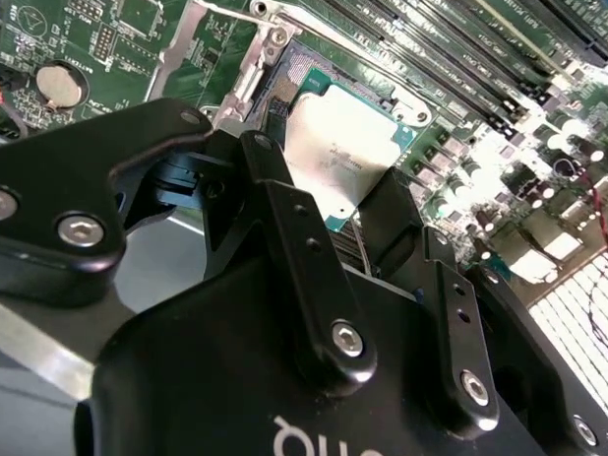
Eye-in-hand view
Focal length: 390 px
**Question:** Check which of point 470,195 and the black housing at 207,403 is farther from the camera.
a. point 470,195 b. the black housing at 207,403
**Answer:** a. point 470,195

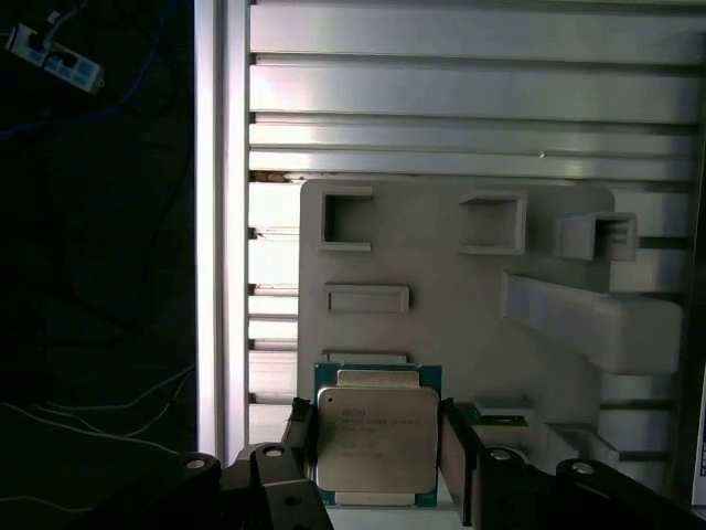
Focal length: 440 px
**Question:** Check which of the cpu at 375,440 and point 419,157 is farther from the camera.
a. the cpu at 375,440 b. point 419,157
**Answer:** b. point 419,157

